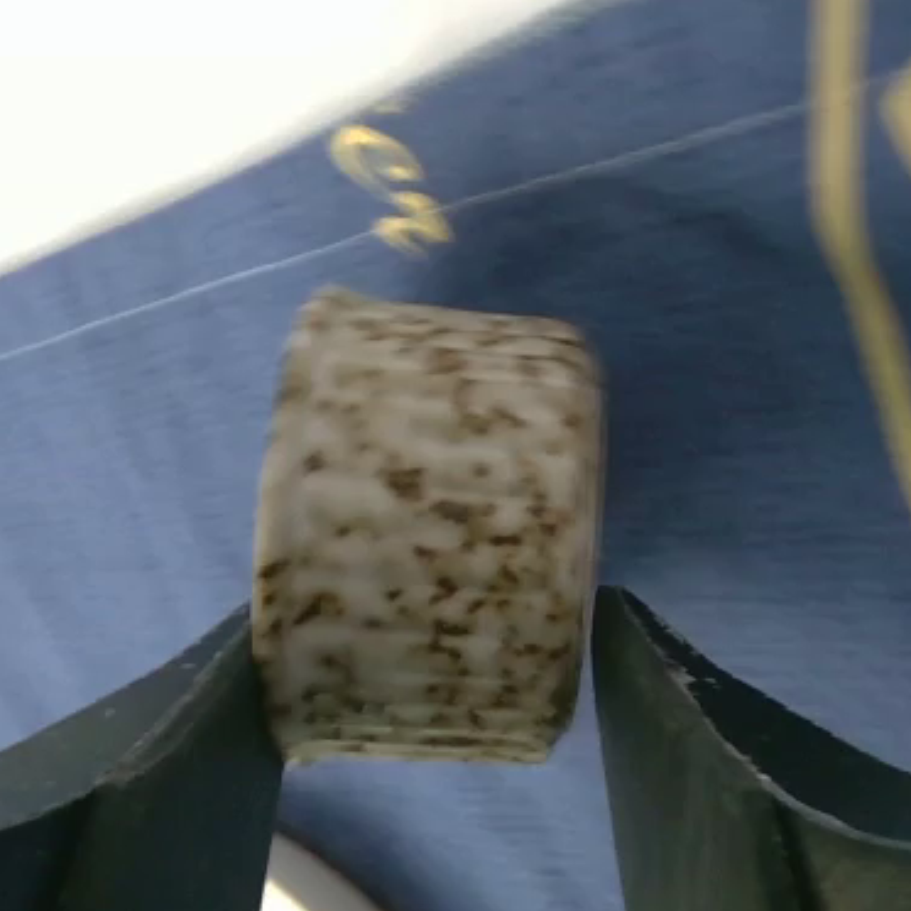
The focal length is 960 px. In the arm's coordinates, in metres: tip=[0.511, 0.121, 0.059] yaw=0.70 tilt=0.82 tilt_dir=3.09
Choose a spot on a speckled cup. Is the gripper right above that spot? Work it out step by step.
Speckled cup: at (432, 473)
Going straight down, the gripper lands at: (443, 606)
Gap right in the image ~ 0.009 m
Gap up in the image ~ 0.028 m
Image right, in the arm's axes = (cos(yaw), sin(yaw)) = (cos(0.70), sin(0.70)) = (0.765, 0.644)
Image up, in the arm's axes = (-sin(yaw), cos(yaw)) = (-0.644, 0.765)
Move = gap right * image right + gap up * image up = 0.009 * (0.765, 0.644) + 0.028 * (-0.644, 0.765) = (-0.011, 0.027) m
Goal = tip + move = (0.511, 0.121) + (-0.011, 0.027) = (0.500, 0.148) m
Distance to move = sqrt((-0.011)**2 + 0.027**2) = 0.029 m
Lined up (within 0.02 m)? 0.029 >= 0.02, so no
